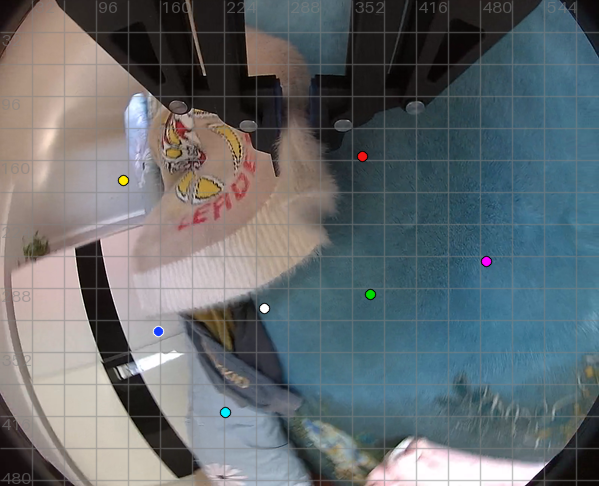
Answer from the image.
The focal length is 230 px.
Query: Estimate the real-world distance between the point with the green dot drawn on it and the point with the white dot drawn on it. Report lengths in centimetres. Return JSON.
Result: {"estimate_cm": 20.7}
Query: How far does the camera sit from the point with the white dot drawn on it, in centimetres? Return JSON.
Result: {"estimate_cm": 32.5}
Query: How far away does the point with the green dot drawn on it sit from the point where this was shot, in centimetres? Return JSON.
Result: {"estimate_cm": 16.1}
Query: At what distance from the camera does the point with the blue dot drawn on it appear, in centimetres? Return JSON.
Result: {"estimate_cm": 135.8}
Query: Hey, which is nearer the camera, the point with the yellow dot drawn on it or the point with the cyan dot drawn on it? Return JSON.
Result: {"estimate": "point with the cyan dot drawn on it"}
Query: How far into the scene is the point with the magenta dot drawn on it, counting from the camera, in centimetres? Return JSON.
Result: {"estimate_cm": 9.1}
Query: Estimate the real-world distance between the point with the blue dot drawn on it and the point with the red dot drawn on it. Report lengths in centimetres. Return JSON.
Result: {"estimate_cm": 183.6}
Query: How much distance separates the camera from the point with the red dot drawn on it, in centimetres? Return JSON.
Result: {"estimate_cm": 13.7}
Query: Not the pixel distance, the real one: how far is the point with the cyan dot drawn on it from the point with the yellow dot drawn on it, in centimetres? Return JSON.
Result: {"estimate_cm": 308.3}
